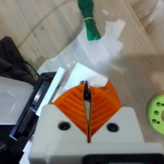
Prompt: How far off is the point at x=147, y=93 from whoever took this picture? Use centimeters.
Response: about 36.9 centimeters

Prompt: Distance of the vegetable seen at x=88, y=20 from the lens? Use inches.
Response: about 14.3 inches

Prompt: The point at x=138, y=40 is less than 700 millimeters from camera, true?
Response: yes

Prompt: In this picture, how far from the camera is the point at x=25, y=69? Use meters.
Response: about 0.426 meters

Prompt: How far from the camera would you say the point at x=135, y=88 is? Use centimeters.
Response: about 37.4 centimeters

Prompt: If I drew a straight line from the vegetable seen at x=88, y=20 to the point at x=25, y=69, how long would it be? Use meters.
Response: about 0.199 meters

